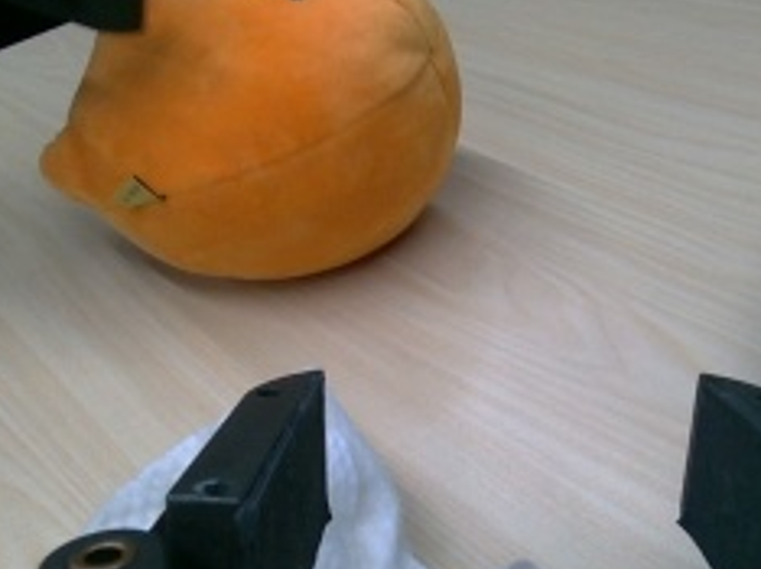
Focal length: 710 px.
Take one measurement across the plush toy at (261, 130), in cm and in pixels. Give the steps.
Physical span ≈ 13.6 cm
Edges: (63, 130), (456, 130)
Span in the image = 456 - 63 = 393 px
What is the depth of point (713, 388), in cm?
9.4
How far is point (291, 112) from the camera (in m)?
0.22
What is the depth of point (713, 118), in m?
0.33
